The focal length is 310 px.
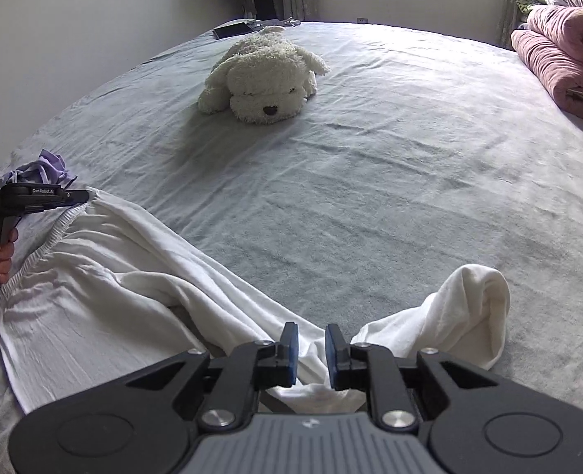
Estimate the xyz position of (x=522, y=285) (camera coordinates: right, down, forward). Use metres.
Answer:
(0.203, 0.040, 0.212)

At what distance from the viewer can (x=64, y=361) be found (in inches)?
8.24

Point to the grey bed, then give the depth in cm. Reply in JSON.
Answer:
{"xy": [389, 166], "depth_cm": 34.1}

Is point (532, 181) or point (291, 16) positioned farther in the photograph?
point (291, 16)

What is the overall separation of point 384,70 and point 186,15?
6.439 feet

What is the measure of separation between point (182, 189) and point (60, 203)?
177 millimetres

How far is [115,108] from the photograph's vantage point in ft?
2.223

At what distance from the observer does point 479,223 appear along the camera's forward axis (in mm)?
265

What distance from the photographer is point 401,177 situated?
12.90 inches

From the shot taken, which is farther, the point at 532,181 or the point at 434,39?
the point at 434,39

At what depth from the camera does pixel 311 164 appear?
1.168 ft

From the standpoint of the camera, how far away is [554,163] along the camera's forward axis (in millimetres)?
325

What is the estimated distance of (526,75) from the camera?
625 millimetres

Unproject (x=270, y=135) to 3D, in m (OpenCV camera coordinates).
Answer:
(-0.031, -0.143, 0.418)

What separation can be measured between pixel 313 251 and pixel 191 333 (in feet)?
0.406

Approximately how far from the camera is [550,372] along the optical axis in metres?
0.154

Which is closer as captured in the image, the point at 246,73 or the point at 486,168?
the point at 486,168

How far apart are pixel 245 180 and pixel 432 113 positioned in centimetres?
32.6
